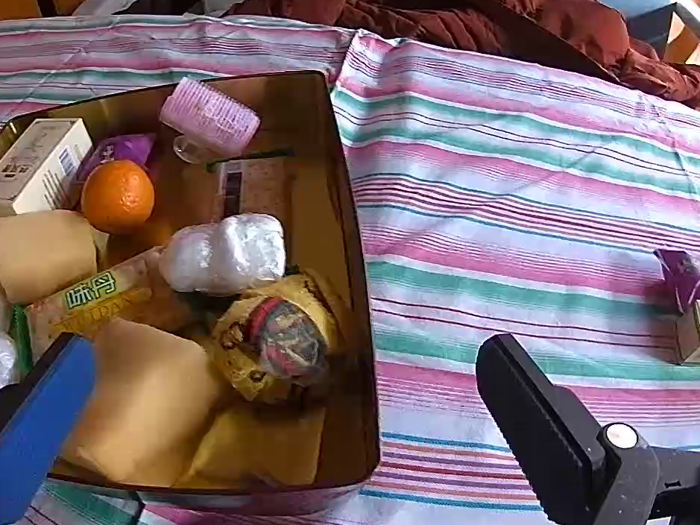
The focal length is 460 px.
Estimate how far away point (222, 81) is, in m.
0.335
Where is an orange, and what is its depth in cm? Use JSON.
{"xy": [119, 192], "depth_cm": 28.0}
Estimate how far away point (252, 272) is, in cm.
21.6
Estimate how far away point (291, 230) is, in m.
0.293
